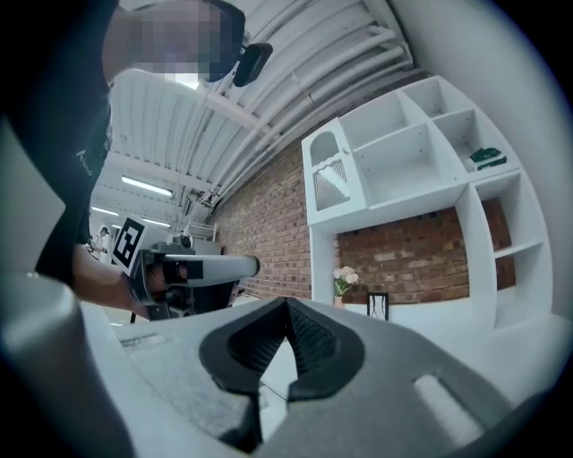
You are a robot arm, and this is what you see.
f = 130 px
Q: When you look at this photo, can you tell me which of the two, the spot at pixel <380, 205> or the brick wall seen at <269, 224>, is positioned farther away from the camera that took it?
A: The brick wall seen at <269, 224>.
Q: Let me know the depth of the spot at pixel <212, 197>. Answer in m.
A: Approx. 2.83 m.
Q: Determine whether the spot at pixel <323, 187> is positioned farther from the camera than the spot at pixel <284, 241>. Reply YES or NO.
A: NO.
